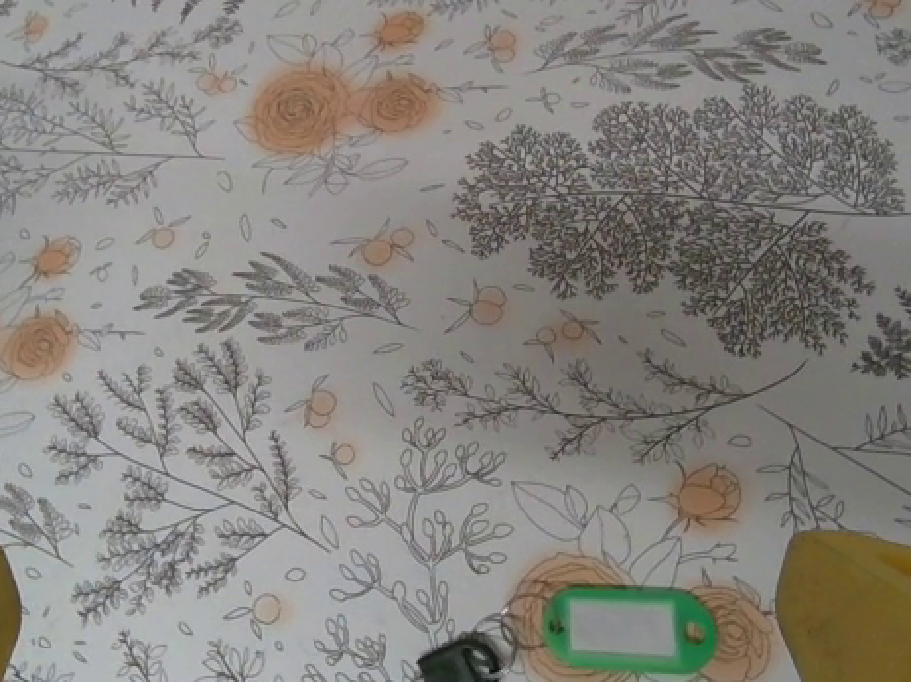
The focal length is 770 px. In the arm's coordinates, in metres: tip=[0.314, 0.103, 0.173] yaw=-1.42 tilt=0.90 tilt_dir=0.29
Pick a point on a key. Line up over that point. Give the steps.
Key: at (458, 679)
Going straight down, the gripper lands at: (490, 617)
Gap right in the image: about -0.011 m
Gap up in the image: about -0.017 m
Image right, in the arm's axes = (cos(yaw), sin(yaw)) = (cos(-1.42), sin(-1.42)) = (0.150, -0.989)
Image up, in the arm's axes = (-sin(yaw), cos(yaw)) = (0.989, 0.150)
Move = gap right * image right + gap up * image up = -0.011 * (0.150, -0.989) + (-0.017) * (0.989, 0.150) = (-0.018, 0.008) m
Goal = tip + move = (0.314, 0.103) + (-0.018, 0.008) = (0.296, 0.111) m
Length of the move = sqrt((-0.018)^2 + 0.008^2) = 0.01970 m
Lined up before the move (within 0.02 m)? 0.01970 < 0.02, so yes
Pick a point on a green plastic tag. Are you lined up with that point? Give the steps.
Green plastic tag: at (608, 629)
Going straight down, the gripper lands at: (490, 617)
Gap right in the image: about 0.035 m
Gap up in the image: about -0.004 m
Image right, in the arm's axes = (cos(yaw), sin(yaw)) = (cos(-1.42), sin(-1.42)) = (0.150, -0.989)
Image up, in the arm's axes = (-sin(yaw), cos(yaw)) = (0.989, 0.150)
Move = gap right * image right + gap up * image up = 0.035 * (0.150, -0.989) + (-0.004) * (0.989, 0.150) = (0.001, -0.035) m
Goal = tip + move = (0.314, 0.103) + (0.001, -0.035) = (0.315, 0.068) m
Length of the move = sqrt(0.001^2 + (-0.035)^2) = 0.035 m
Lined up (within 0.02 m)? 0.035 >= 0.02, so no
